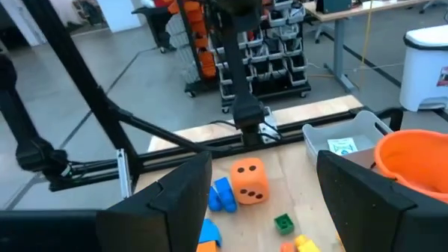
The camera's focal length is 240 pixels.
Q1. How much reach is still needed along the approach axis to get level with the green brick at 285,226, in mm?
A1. 290 millimeters more.

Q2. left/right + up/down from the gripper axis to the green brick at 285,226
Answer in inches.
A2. You'd move 3 inches right and 13 inches down.

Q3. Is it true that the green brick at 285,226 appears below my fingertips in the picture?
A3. Yes.

